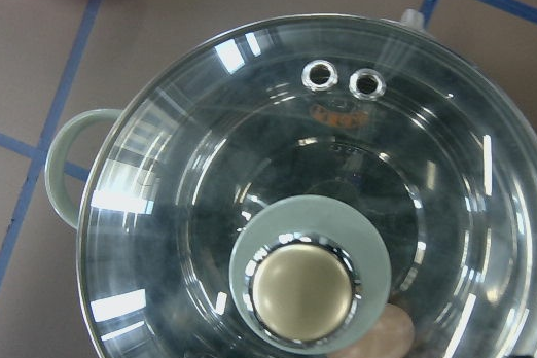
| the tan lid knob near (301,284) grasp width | 36 mm |
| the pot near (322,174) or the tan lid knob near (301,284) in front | The tan lid knob |
